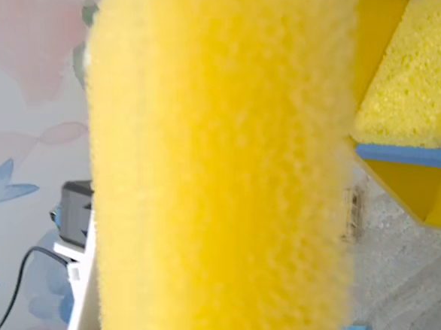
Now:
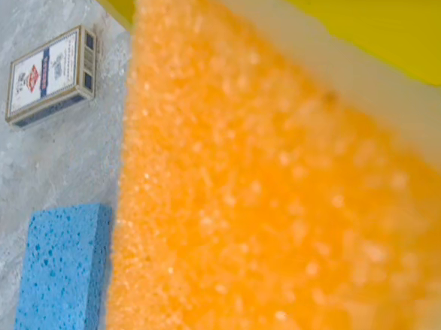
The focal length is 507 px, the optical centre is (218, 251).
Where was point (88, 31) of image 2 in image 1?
[353, 192]
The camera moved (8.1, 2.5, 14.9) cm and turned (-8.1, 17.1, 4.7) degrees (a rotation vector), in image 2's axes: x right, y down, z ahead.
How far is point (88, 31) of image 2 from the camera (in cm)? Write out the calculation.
Match in image 1: (353, 192)
Lens distortion: small, but non-square pixels can throw off triangulation
Depth by eye ≈ 43.1 cm
